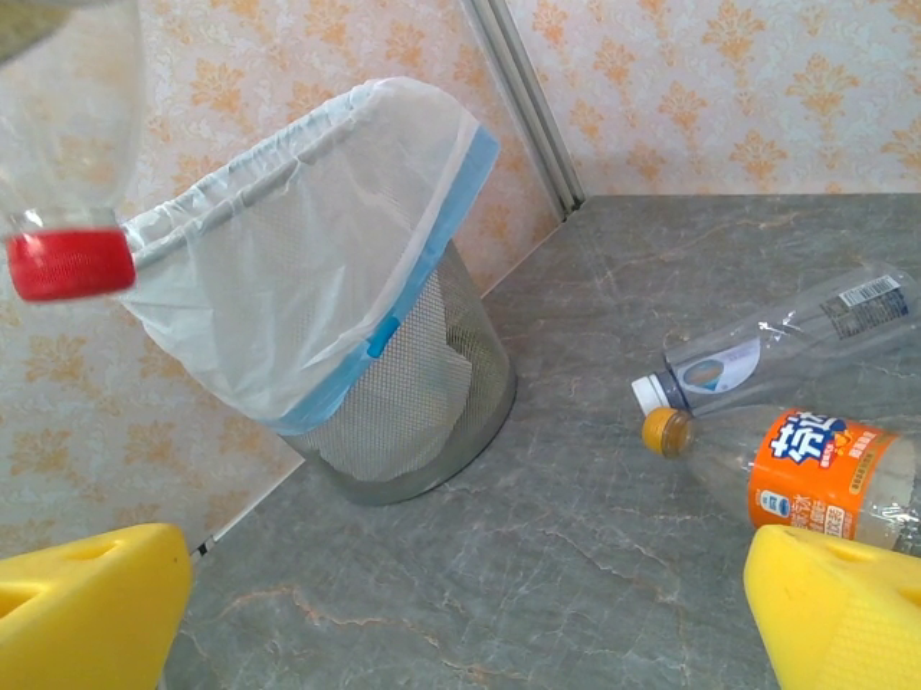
Which side edge of the frame is the yellow cap at column 665, row 431 closest to: right or left? Return JSON.

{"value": "right"}

If the gripper and the yellow cap at column 665, row 431 were listed in the camera's left-to-right order, would the yellow cap at column 665, row 431 come last? Return JSON.

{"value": "yes"}

If you were aiming the camera, would you swing it left or right to put the white cap at column 649, row 394 dead centre? Return JSON.

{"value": "right"}

